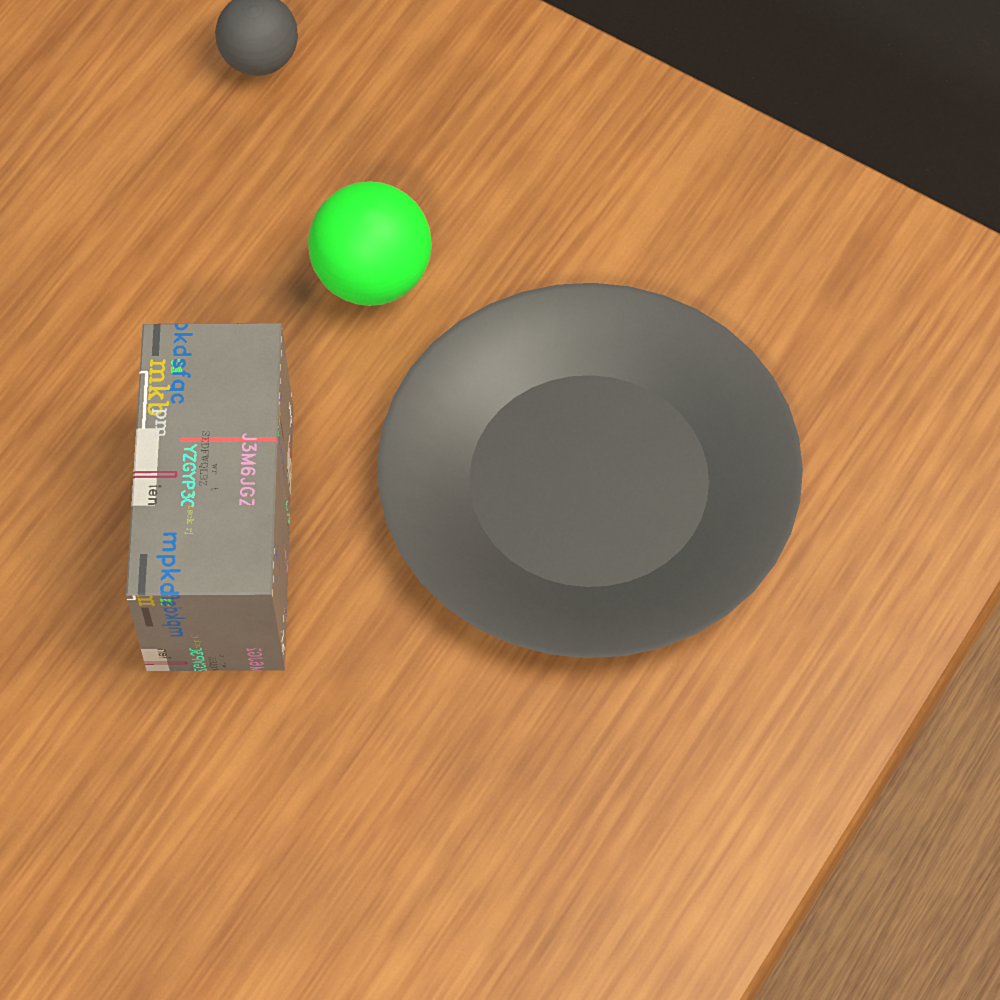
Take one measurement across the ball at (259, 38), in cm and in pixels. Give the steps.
Physical size ≈ 3.9 cm
Edge pixels: (216, 38), (297, 38)
Size in pixels = 297 - 216 = 81 px
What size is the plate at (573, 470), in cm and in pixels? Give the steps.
Physical size ≈ 18.9 cm
Edge pixels: (378, 470), (802, 470)
Size in pixels = 802 - 378 = 424 px
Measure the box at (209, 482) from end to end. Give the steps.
Physical size ≈ 15.1 cm
Edge pixels: (204, 670), (215, 323)
Size in pixels = sqrt((215 - 204)^2 + (670 - 323)^2) = 347 px
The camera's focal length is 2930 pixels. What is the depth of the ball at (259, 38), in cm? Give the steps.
Distance from the camera = focal length * physical size / size in pixels = 2930 * 3.9 / 81 = 141.1 cm
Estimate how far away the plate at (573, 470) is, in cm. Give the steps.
Distance from the camera = focal length * physical size / size in pixels = 2930 * 18.9 / 424 = 130.6 cm
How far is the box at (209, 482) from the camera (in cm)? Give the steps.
Distance from the camera = focal length * physical size / size in pixels = 2930 * 15.1 / 347 = 127.5 cm
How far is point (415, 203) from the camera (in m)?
1.342
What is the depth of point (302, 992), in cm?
121.2
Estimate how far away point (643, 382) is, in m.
1.339
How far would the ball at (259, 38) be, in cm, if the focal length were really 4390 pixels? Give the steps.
Distance from the camera = focal length * physical size / size in pixels = 4390 * 3.9 / 81 = 211.4 cm
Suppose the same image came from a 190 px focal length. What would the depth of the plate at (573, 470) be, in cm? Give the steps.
Distance from the camera = focal length * physical size / size in pixels = 190 * 18.9 / 424 = 8.5 cm
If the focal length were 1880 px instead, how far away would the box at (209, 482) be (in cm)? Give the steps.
Distance from the camera = focal length * physical size / size in pixels = 1880 * 15.1 / 347 = 81.8 cm
